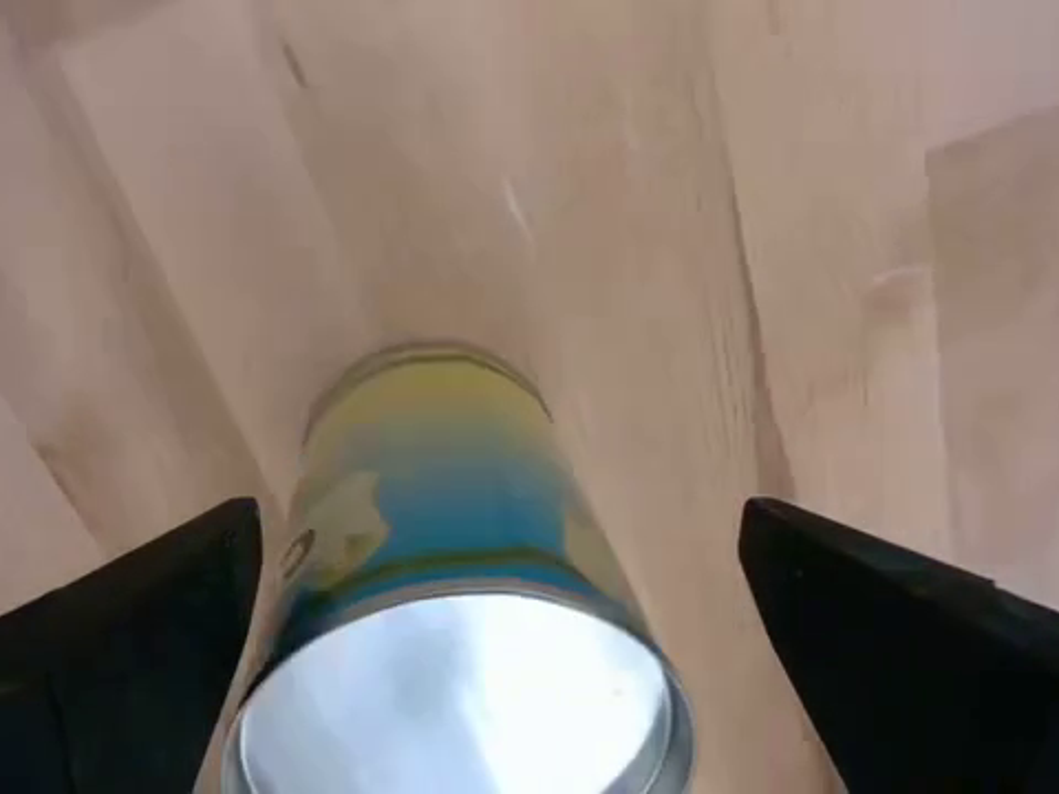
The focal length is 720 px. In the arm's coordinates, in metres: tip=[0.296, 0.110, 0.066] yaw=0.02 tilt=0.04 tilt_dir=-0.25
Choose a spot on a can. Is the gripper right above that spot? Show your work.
Can: at (446, 596)
Where the gripper would land: (514, 522)
Error right in the picture ≈ -0.011 m
Error up in the picture ≈ 0.001 m
Picture right, in the arm's axes = (cos(yaw), sin(yaw)) = (cos(0.02), sin(0.02)) = (1.000, 0.020)
Picture up, in the arm's axes = (-sin(yaw), cos(yaw)) = (-0.020, 1.000)
Move = error right · picture right + error up · picture up = -0.011 · (1.000, 0.020) + 0.001 · (-0.020, 1.000) = (-0.011, 0.001) m
Goal = tip + move = (0.296, 0.110) + (-0.011, 0.001) = (0.285, 0.111) m
Distance to move = √((-0.011)² + 0.001²) = 0.011 m
Lined up (within 0.02 m)? 0.011 < 0.02, so yes
